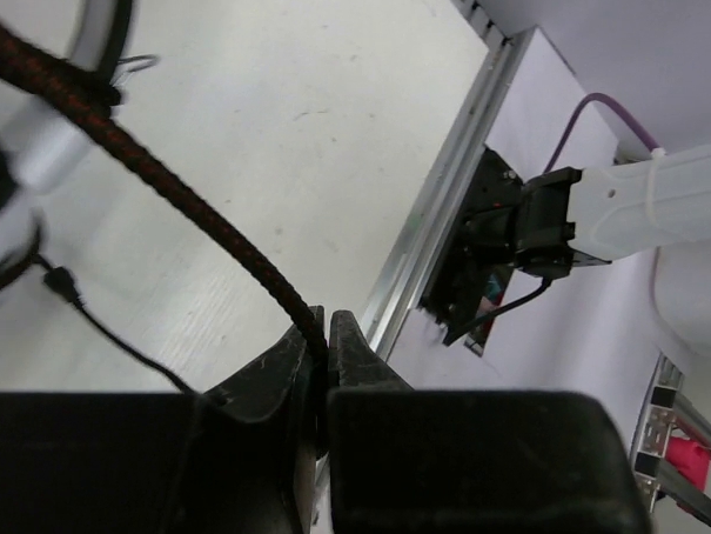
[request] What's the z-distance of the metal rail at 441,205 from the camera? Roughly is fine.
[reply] The camera is 20 inches from the metal rail at 441,205.
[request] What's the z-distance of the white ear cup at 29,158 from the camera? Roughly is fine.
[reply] The camera is 6 inches from the white ear cup at 29,158.
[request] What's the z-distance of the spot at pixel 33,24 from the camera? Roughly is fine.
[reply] The camera is 11 inches from the spot at pixel 33,24.
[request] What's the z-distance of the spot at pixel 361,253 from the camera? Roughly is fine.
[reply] The camera is 17 inches from the spot at pixel 361,253.
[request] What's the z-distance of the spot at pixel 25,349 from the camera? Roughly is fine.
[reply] The camera is 11 inches from the spot at pixel 25,349.
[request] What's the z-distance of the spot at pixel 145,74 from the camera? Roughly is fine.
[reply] The camera is 13 inches from the spot at pixel 145,74.
